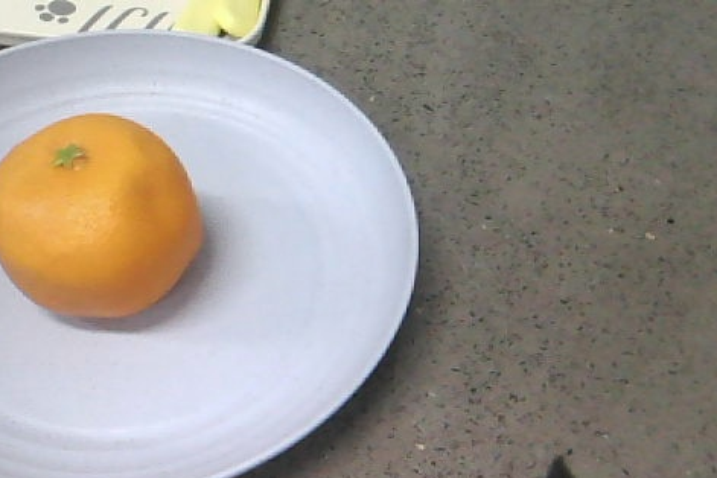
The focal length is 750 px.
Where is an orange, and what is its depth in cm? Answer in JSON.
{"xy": [90, 213], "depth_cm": 24.9}
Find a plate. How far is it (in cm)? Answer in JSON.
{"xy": [3, 404], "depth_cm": 27.2}
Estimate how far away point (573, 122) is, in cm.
37.1
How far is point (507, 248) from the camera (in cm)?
32.6
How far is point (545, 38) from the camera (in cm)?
40.6
